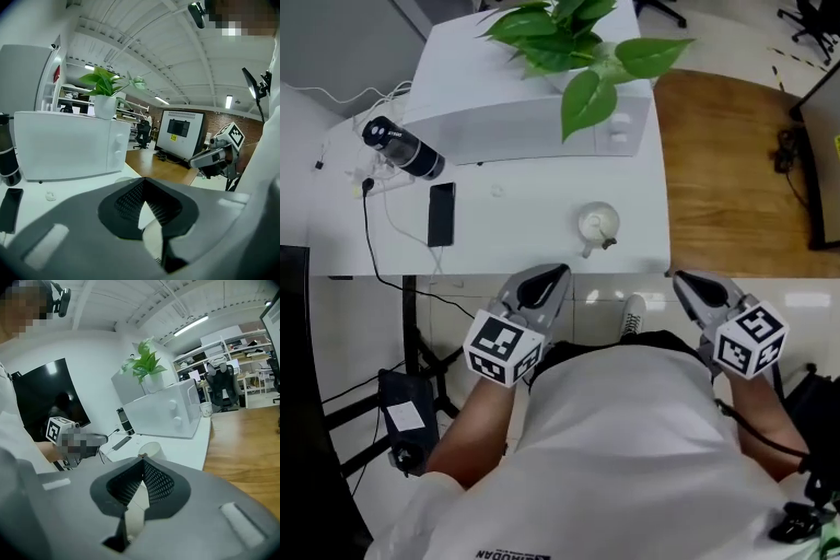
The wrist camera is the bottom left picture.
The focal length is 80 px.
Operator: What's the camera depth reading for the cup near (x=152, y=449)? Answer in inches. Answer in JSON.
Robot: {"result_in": 10.8}
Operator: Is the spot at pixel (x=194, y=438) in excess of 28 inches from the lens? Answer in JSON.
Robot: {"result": false}
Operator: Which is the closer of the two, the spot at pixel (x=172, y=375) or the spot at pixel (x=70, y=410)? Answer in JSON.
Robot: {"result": "spot at pixel (x=70, y=410)"}
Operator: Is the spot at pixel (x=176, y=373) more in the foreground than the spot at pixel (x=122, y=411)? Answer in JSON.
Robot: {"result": false}
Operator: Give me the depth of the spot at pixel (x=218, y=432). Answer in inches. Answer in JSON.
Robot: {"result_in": 12.0}
